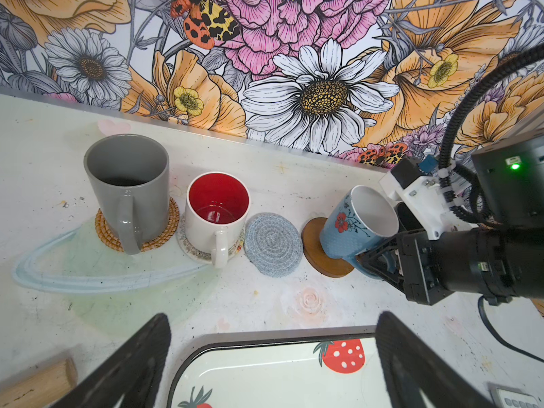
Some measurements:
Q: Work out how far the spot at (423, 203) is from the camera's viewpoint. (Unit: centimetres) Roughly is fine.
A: Approx. 25 centimetres.
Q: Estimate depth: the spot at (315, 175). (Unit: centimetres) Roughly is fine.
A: Approx. 54 centimetres.
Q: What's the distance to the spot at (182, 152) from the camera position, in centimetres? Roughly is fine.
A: Approx. 45 centimetres.
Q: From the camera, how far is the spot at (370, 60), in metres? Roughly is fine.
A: Approx. 0.45 metres.
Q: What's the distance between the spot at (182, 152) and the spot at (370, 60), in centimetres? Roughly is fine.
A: Approx. 41 centimetres.
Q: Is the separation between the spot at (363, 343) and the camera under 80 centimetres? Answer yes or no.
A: Yes.
